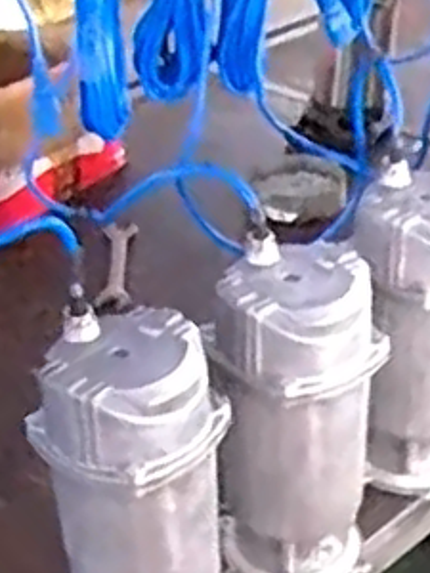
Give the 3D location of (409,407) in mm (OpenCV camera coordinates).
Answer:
(183, 115, 1060)

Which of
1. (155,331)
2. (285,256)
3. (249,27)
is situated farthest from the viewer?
(249,27)

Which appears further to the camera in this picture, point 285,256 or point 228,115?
point 228,115

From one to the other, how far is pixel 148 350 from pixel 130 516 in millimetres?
124

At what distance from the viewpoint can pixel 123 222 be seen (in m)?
1.582

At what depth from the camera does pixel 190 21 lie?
48.91 inches

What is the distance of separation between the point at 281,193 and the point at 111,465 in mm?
915

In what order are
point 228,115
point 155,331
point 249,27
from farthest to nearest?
point 228,115
point 249,27
point 155,331

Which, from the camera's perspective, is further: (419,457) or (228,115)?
(228,115)

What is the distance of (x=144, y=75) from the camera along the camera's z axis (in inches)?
49.16

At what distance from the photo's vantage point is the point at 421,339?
1005 millimetres

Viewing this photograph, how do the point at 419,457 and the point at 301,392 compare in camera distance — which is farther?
the point at 419,457

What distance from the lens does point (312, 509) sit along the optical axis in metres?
0.947

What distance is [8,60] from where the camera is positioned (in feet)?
6.243

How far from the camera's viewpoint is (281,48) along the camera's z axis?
245.5 centimetres

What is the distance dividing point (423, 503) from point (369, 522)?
0.057 meters

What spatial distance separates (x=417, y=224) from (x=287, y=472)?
9.63 inches

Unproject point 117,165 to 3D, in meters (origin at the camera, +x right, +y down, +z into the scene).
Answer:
(-0.155, -0.193, 1.755)

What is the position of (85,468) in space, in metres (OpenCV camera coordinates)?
(-0.094, 0.131, 0.791)

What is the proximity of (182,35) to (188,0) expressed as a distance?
1.86 inches

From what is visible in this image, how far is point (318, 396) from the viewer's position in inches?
34.46

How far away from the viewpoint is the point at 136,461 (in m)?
0.775

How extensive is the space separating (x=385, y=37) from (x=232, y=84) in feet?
2.011
